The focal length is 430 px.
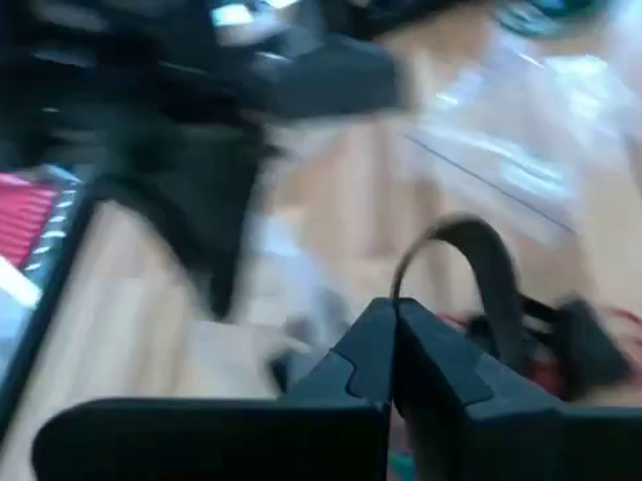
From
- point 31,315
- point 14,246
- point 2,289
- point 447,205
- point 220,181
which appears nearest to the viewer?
point 220,181

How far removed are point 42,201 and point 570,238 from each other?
1831mm

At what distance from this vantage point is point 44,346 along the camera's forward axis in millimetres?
497

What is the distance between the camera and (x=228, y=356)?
0.377m

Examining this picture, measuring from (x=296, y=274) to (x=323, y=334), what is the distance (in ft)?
0.220

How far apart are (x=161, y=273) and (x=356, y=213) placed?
226 millimetres

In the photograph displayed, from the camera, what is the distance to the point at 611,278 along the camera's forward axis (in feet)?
0.865

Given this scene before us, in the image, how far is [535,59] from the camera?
0.386m

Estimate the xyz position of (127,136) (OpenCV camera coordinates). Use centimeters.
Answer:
(-7.0, -3.8, 16.4)

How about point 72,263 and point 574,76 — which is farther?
point 72,263

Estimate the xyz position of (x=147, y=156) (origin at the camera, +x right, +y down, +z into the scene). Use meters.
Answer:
(-0.065, -0.032, 0.169)

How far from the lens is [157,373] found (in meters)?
0.403

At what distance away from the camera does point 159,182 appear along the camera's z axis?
17.1 centimetres

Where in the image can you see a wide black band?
[466,254]

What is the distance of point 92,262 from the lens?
0.543 m

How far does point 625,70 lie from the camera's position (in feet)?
1.102

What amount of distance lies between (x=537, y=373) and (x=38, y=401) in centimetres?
47.1

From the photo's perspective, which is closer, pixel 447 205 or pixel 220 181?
pixel 220 181
